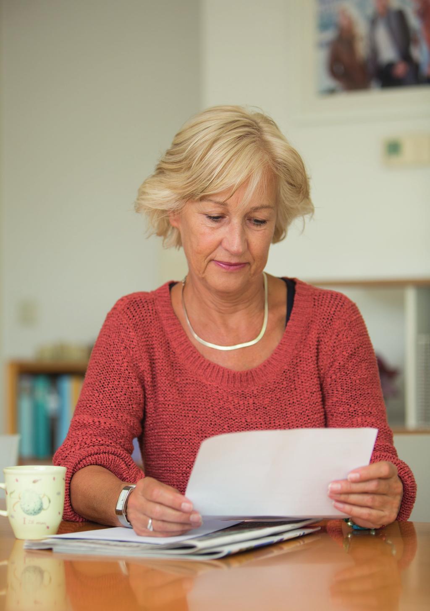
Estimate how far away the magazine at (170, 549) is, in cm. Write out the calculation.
Opposite edges: (23, 547), (313, 532)
Physical span ≈ 33.8 cm
Span in the image = √((313 − 23)² + (547 − 532)²) = 290 px
Focal length ≈ 1610 px
Distance from the camera = focal length × physical span / span in the image = 1610 × 33.8 / 290 = 187.6 cm
